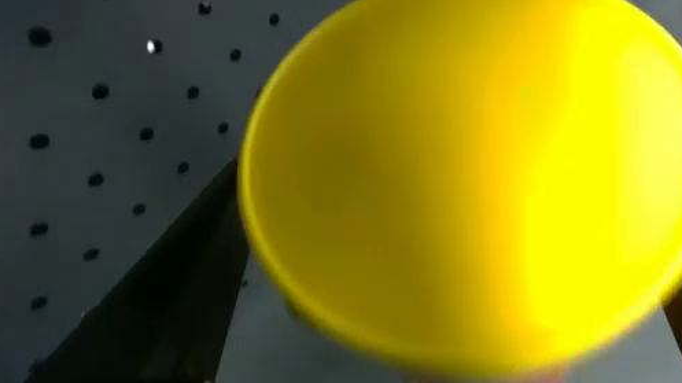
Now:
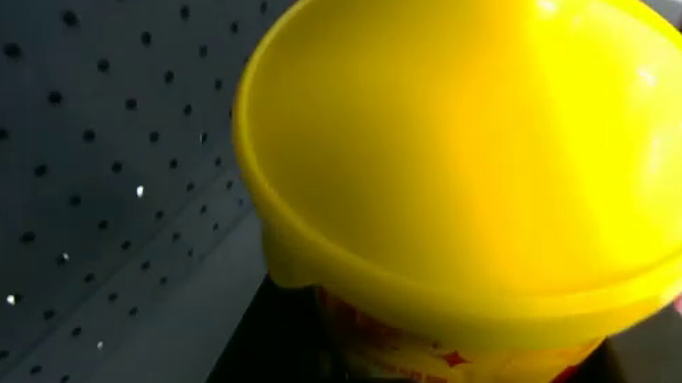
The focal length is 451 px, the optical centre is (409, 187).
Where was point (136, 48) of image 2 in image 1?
[196, 22]
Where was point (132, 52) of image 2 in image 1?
[192, 27]
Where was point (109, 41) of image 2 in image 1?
[163, 15]
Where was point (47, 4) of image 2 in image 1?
out of view
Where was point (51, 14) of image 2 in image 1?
out of view
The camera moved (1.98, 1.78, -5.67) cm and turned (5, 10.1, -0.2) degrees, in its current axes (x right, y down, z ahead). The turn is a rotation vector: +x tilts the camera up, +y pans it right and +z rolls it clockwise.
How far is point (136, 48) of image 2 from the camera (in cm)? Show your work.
Match in image 1: (196, 22)
Lens distortion: small
Without the rotation = (196, 22) rotated by (-5, -10.1, 0.2) degrees = (98, 50)
Shift in x = 98 - 136 = -38 px
Pixels from centre = 98 - 409 = -311 px
Depth = (focal length * move right - pixels from centre * move ahead) / shift = (451 * 1.98 - (-311) * (-5.67)) / (-38) = (892.98 - 1763.37) / (-38) = -870.39 / (-38) = 22.9 cm
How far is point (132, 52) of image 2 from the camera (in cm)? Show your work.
Match in image 1: (192, 27)
Lens distortion: small
Without the rotation = (192, 27) rotated by (-5, -10.1, 0.2) degrees = (93, 55)
Shift in x = 93 - 132 = -39 px
Pixels from centre = 93 - 409 = -316 px
Depth = (focal length * move right - pixels from centre * move ahead) / shift = (451 * 1.98 - (-316) * (-5.67)) / (-39) = (892.98 - 1791.72) / (-39) = -898.74 / (-39) = 23.0 cm
